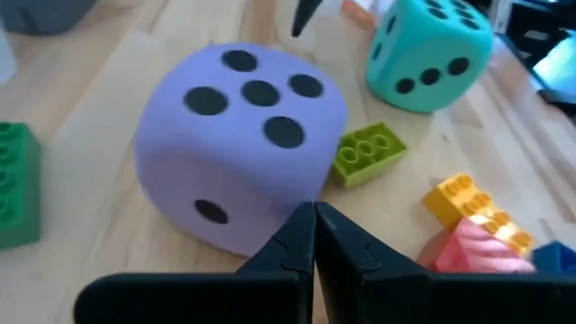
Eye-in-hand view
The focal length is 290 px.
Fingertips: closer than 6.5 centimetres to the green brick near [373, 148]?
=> no
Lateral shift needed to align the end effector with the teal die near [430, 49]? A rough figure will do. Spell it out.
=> right ten centimetres
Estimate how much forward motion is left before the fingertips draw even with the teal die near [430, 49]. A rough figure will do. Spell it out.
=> fifteen centimetres
